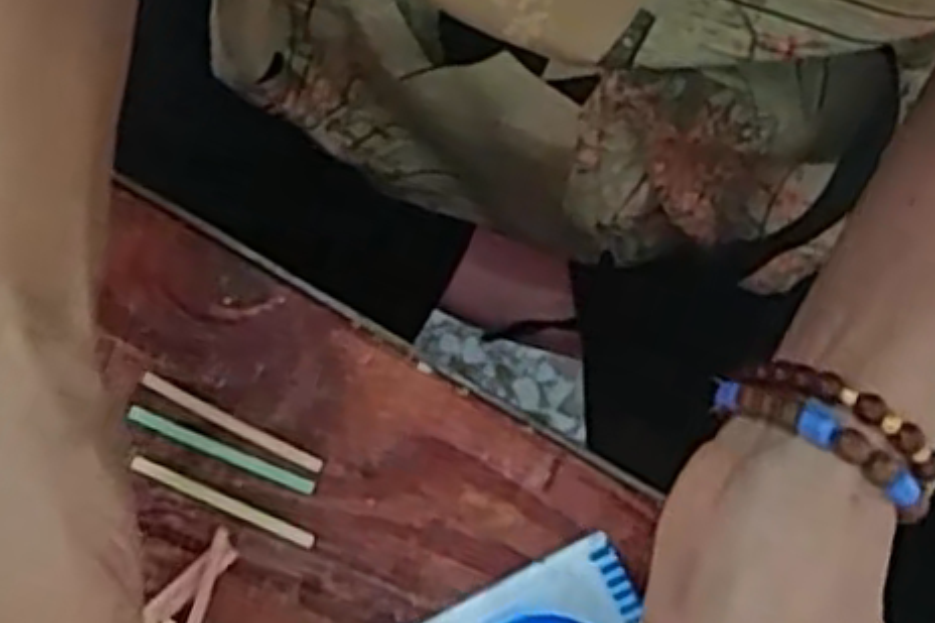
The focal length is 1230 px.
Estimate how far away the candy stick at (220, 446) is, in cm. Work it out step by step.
Edges: (127, 411), (315, 488)
True span ~ 6.4 cm
Span in pixels = sqrt((315 - 127)**2 + (488 - 411)**2) = 203 px
Depth = focal length * true span / span in pixels = 1230 * 6.4 / 203 = 38.8 cm
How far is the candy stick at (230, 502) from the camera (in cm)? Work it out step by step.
Edges: (131, 461), (314, 544)
True span ~ 6.3 cm
Span in pixels = sqrt((314 - 131)**2 + (544 - 461)**2) = 201 px
Depth = focal length * true span / span in pixels = 1230 * 6.3 / 201 = 38.6 cm
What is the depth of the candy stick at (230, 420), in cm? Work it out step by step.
Edges: (140, 377), (322, 470)
True span ~ 6.5 cm
Span in pixels = sqrt((322 - 140)**2 + (470 - 377)**2) = 204 px
Depth = focal length * true span / span in pixels = 1230 * 6.5 / 204 = 39.2 cm
